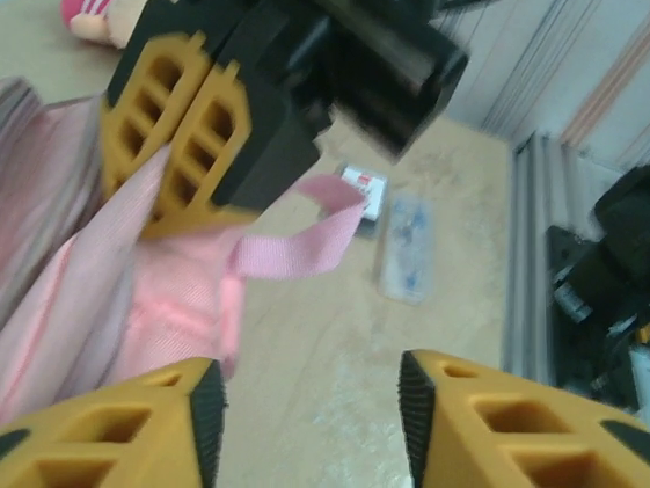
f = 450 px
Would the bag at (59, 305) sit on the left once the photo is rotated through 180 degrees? no
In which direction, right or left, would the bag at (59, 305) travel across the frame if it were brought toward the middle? right
